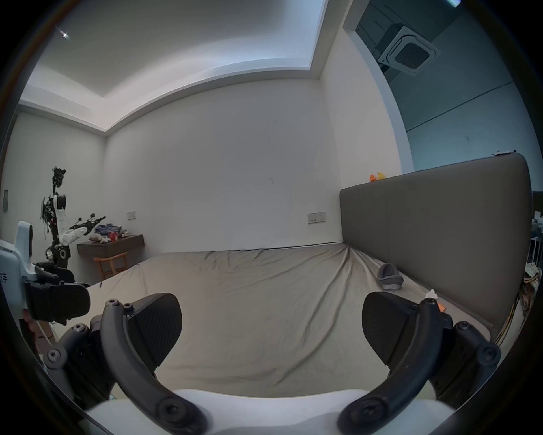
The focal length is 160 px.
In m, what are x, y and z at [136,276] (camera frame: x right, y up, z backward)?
(-1.017, -0.439, -0.877)

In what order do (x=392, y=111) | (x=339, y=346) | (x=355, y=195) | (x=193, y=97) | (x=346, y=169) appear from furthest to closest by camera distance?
(x=193, y=97)
(x=346, y=169)
(x=355, y=195)
(x=392, y=111)
(x=339, y=346)

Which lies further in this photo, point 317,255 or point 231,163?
point 231,163

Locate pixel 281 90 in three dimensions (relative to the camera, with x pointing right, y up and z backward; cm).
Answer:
(10.7, 139.4, -140.9)

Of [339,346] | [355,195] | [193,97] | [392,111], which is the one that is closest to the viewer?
[339,346]

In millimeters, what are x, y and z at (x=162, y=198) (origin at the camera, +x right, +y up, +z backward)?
(-1217, 221, -1528)

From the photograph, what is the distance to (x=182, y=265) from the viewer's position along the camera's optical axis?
45.27 inches

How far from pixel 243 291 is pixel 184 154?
4.986 feet

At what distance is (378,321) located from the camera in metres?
0.064

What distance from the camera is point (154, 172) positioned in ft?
4.948

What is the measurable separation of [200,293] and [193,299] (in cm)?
6.8

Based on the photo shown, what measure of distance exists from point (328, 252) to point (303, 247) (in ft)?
0.930

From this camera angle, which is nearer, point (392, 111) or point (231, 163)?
point (392, 111)

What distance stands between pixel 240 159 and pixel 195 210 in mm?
687

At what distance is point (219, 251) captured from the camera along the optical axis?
150.4 cm

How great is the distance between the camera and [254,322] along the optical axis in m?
0.505

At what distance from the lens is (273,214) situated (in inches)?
59.33

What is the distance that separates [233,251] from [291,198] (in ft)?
2.461

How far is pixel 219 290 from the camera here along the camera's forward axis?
0.753 meters

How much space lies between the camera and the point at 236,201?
150.9cm

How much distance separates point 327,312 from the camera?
1.663ft

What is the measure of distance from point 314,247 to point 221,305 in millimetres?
996
